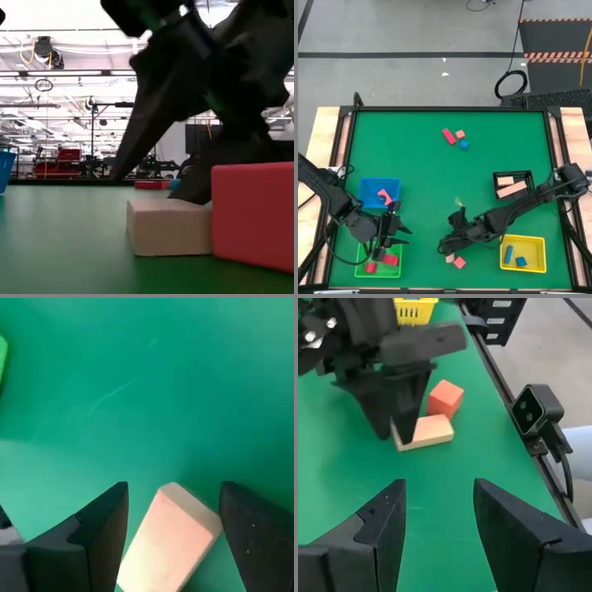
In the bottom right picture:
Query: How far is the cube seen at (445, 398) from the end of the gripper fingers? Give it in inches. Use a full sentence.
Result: The separation between the fingertips and the cube seen at (445, 398) measures 7.5 in.
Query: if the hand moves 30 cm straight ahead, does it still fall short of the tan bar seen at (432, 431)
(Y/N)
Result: N
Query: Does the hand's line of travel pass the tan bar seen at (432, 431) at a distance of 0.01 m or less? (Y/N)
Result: N
